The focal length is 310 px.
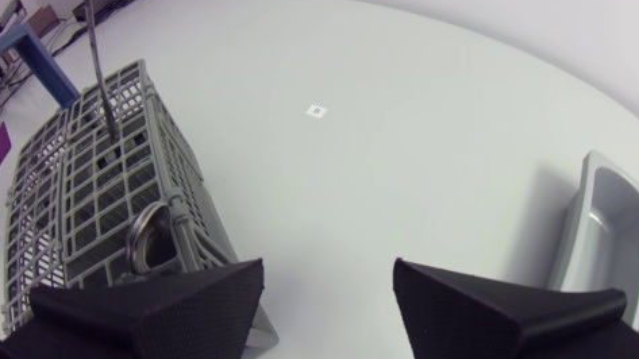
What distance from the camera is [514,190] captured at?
0.238 meters

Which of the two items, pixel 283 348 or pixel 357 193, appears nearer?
pixel 283 348

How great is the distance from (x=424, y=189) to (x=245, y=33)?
0.356 m

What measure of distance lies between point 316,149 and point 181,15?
18.72 inches

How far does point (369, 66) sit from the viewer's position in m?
0.345

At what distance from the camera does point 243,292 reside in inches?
3.69

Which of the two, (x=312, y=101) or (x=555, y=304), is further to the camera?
(x=312, y=101)

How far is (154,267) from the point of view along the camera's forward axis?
4.46 inches

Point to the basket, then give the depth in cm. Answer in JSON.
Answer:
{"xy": [89, 203], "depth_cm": 13.3}

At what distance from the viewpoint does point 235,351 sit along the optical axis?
0.279 ft

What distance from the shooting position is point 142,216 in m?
0.114

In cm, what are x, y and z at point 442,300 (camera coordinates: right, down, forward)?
(3.4, 3.4, 7.6)

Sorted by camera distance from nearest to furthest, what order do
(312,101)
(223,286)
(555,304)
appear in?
1. (555,304)
2. (223,286)
3. (312,101)

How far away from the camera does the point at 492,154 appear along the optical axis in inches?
10.28

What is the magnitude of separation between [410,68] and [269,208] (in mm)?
232

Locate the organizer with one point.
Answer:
(628,257)

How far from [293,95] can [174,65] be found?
219 millimetres

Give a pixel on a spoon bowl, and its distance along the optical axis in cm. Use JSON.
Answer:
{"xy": [149, 244], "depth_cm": 11.5}

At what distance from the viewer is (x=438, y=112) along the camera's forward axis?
11.62 inches

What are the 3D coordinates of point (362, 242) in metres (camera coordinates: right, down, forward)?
(0.033, 0.048, 0.231)
